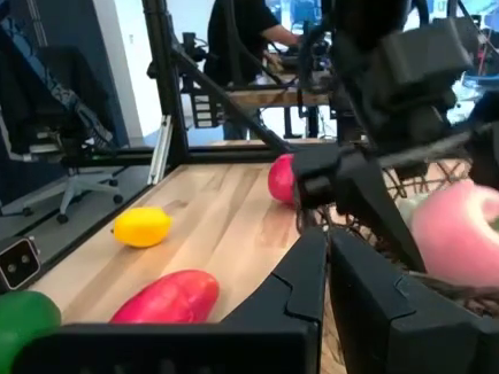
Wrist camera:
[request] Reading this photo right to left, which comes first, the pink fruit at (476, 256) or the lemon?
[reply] the pink fruit
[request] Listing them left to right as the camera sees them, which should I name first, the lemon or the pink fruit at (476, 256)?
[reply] the lemon
